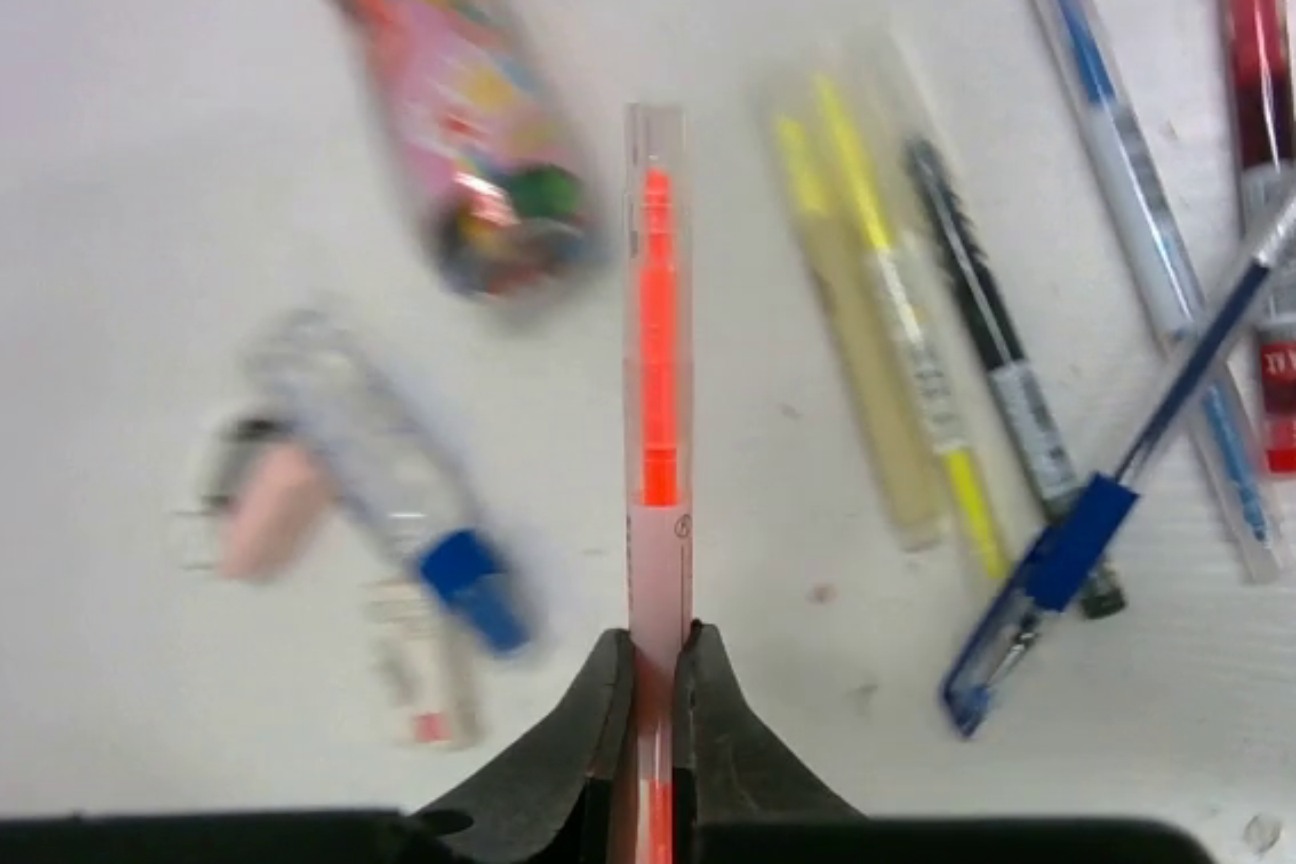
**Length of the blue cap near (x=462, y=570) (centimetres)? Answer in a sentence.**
Physically, the blue cap near (x=462, y=570) is about 3.7 centimetres in length.

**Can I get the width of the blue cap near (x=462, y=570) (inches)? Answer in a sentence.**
The physical width of the blue cap near (x=462, y=570) comes out to 0.7 inches.

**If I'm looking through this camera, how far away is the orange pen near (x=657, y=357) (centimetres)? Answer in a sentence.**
The orange pen near (x=657, y=357) has a depth from the camera of 12.7 centimetres.

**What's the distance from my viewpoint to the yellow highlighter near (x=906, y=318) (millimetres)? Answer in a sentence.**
The range from the camera to the yellow highlighter near (x=906, y=318) is 209 millimetres.

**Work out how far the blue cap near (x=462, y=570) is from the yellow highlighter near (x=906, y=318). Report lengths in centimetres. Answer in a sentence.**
Going straight from the blue cap near (x=462, y=570) to the yellow highlighter near (x=906, y=318) covers 13.7 centimetres.

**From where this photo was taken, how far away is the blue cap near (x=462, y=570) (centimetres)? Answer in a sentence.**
The distance from the camera to the blue cap near (x=462, y=570) is 25.4 centimetres.

